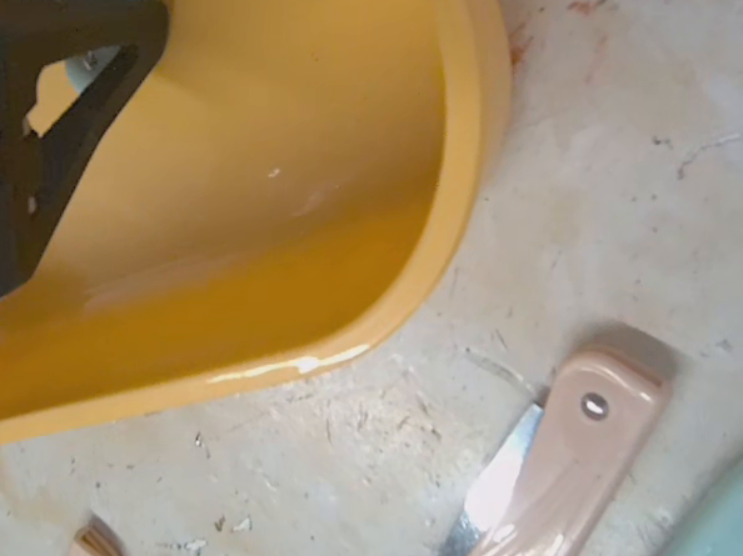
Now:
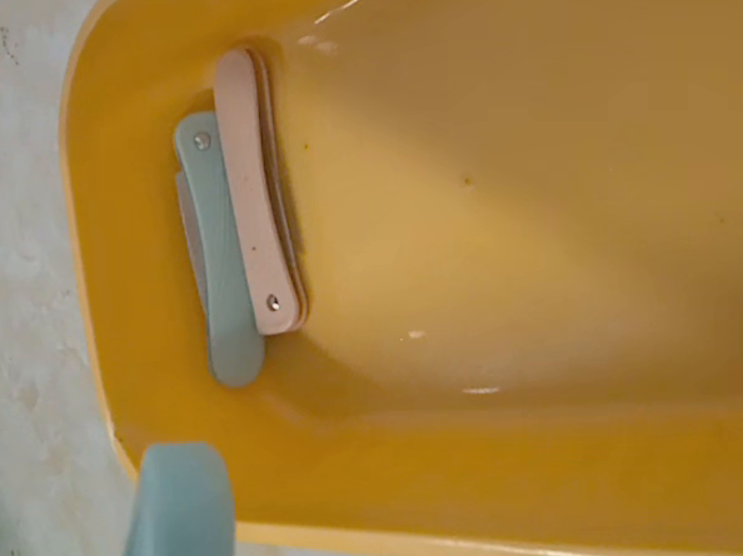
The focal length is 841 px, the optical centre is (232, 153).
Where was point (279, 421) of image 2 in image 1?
out of view
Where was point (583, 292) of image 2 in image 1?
[219, 152]
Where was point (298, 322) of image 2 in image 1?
out of view
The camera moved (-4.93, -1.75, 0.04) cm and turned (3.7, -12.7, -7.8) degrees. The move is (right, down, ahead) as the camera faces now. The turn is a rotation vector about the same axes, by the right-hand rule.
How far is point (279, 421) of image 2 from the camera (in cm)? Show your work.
In image 1: out of view, so can't triangulate
Depth ≈ 29.7 cm
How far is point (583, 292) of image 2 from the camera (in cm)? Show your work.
In image 1: (219, 152)
Lens distortion: small, but non-square pixels can throw off triangulation
Depth ≈ 23.2 cm
